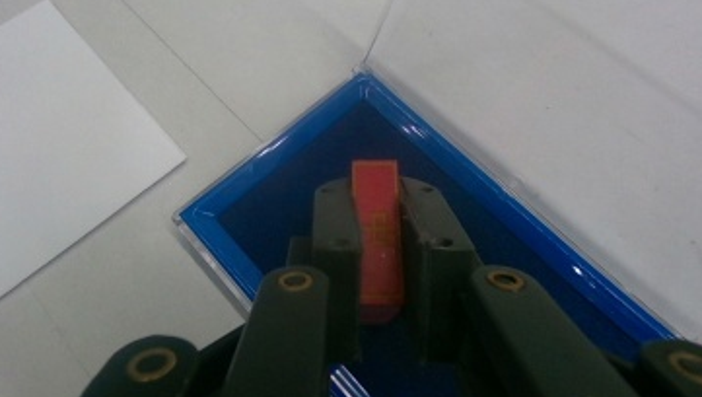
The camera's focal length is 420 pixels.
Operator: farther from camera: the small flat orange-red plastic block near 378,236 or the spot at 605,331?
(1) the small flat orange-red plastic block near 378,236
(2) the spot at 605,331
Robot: 2
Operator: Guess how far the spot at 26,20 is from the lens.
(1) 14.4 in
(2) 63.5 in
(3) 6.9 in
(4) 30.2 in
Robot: 3
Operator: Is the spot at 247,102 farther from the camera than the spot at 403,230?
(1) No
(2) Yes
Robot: 2
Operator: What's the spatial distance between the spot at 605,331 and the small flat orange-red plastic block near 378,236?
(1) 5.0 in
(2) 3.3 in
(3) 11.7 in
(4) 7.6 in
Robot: 2
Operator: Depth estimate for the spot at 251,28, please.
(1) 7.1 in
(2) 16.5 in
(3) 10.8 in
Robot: 1
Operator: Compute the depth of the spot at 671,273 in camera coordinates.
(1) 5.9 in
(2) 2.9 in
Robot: 1
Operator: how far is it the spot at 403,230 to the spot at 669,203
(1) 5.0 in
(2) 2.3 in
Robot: 1
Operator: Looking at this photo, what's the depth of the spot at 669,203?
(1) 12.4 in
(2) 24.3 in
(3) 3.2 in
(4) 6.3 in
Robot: 4
